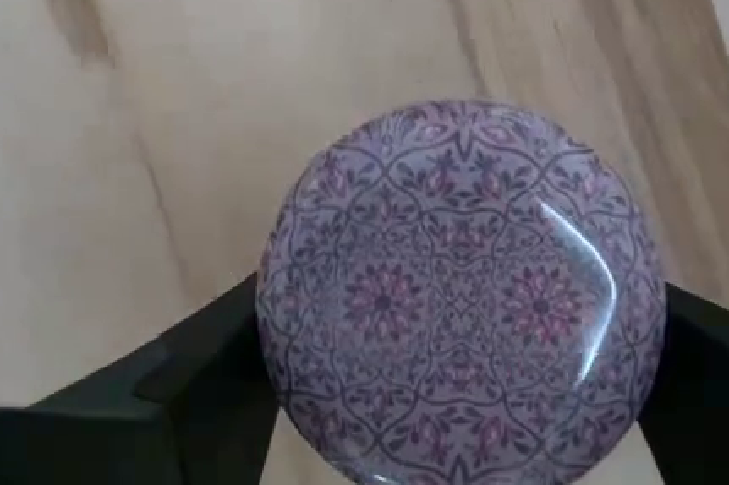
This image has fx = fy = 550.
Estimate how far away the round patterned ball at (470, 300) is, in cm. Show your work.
Real size: about 5.9 cm
Edge pixels: (256, 300), (665, 300)
Size in pixels = 665 - 256 = 409 px
Depth = focal length * real size / size in pixels = 550 * 5.9 / 409 = 7.9 cm
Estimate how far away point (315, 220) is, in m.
0.078
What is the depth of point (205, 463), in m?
0.067
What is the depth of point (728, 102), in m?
0.120
